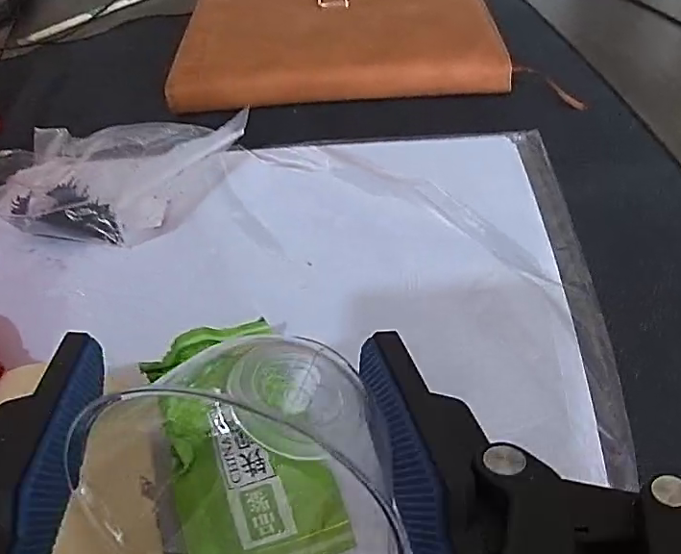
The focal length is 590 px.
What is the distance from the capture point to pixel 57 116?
37.7 cm

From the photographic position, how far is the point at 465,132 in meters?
0.320

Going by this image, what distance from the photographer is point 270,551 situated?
11.9 cm

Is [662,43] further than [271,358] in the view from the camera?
Yes

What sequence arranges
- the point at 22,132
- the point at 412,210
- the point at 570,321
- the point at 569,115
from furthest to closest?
the point at 22,132 → the point at 569,115 → the point at 412,210 → the point at 570,321

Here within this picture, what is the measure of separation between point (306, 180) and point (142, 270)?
94 mm

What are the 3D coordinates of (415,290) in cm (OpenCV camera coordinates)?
(3.2, 0.6, 25.2)

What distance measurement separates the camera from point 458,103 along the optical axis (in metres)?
0.338

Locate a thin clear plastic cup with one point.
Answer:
(247, 482)

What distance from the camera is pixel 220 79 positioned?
0.342 meters

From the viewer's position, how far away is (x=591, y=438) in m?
0.205

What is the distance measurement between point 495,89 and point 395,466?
0.290 meters

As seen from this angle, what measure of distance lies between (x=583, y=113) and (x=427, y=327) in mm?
184

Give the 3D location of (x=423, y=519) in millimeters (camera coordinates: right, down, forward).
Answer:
(14, 37, 84)

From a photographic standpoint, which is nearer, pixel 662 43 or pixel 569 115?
pixel 569 115

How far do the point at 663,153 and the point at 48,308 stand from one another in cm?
34.0

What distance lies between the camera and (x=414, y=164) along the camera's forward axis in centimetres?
30.0

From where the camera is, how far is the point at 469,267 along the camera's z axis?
0.258 metres
